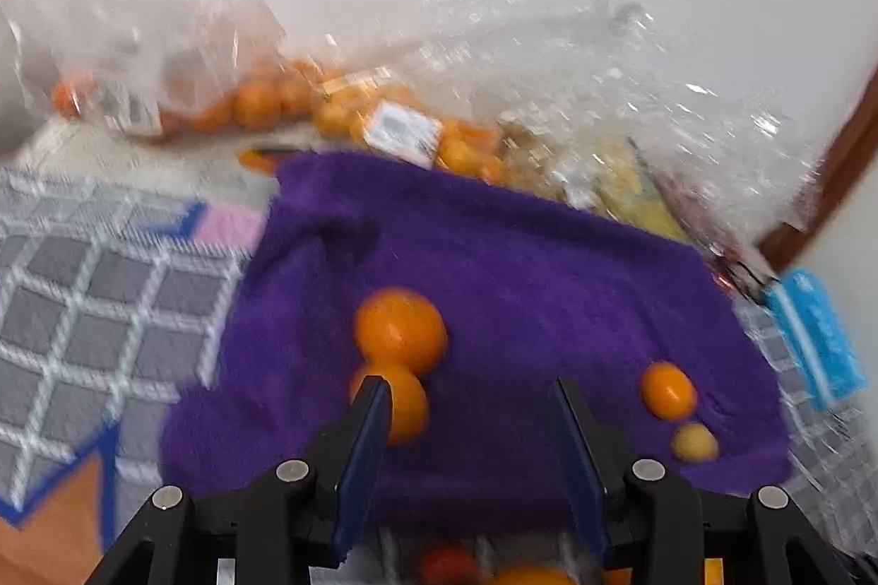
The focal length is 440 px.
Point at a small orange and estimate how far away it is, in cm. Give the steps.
Position in the image: (400, 327)
Edges: (356, 315), (446, 342)
Size in the image = √((446 − 356)² + (342 − 315)²) = 94 px
True size ≈ 4.4 cm
Distance = focal length × true size ÷ size in the image = 440 × 4.4 ÷ 94 = 20.6 cm
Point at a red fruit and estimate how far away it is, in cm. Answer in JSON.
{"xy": [447, 569], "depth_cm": 13.6}
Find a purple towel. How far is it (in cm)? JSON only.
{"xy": [541, 292], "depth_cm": 29.1}
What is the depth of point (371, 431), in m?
0.09
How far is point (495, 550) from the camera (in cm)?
16.3
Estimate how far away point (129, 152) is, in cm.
23.1
